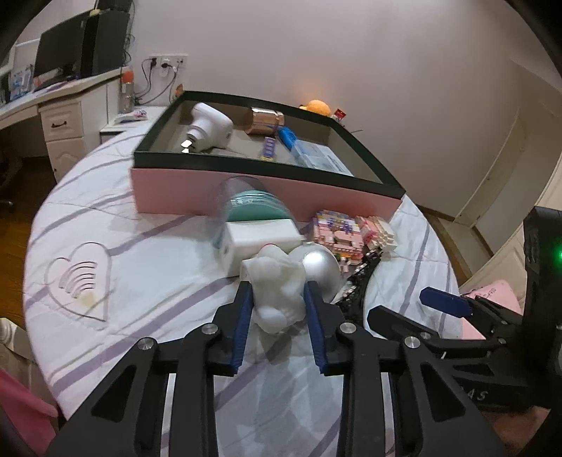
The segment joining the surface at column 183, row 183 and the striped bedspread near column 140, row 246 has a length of 6.0 cm.
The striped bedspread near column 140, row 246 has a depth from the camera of 14.2 cm.
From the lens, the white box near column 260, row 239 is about 13.6 cm away.
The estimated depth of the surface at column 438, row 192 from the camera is 195.3 cm.
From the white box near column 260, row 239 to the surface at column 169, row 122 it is 20.9 cm.
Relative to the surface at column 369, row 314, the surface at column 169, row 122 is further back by 9.3 cm.
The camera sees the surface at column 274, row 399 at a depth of 9.9 cm.
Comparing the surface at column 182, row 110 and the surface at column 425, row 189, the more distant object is the surface at column 425, row 189.
